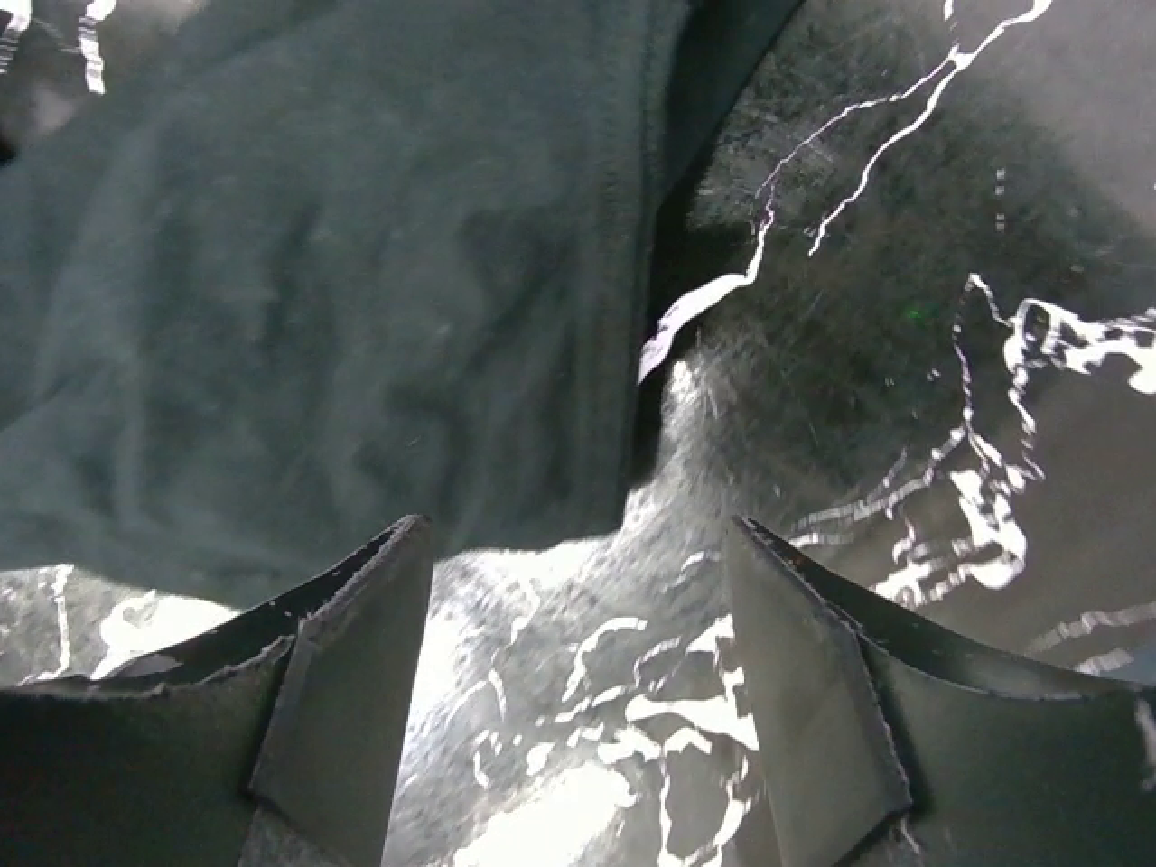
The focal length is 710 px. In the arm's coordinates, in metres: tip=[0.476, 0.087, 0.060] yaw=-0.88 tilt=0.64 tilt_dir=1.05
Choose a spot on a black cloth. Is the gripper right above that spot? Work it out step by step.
Black cloth: pixel (322, 271)
Spot straight below the gripper: (597, 502)
Error right in the picture ≈ -0.061 m
Error up in the picture ≈ 0.053 m
Picture right, in the arm's axes = (cos(yaw), sin(yaw)) = (cos(-0.88), sin(-0.88)) = (0.637, -0.771)
Picture up, in the arm's axes = (-sin(yaw), cos(yaw)) = (0.771, 0.637)
Move = error right × picture right + error up × picture up = -0.061 × (0.637, -0.771) + 0.053 × (0.771, 0.637) = (0.002, 0.081) m
Target = tip + move = (0.476, 0.087) + (0.002, 0.081) = (0.478, 0.168) m
Distance to move = √(0.002² + 0.081²) = 0.081 m
Lined up (within 0.02 m)? 0.081 ≥ 0.02, so no
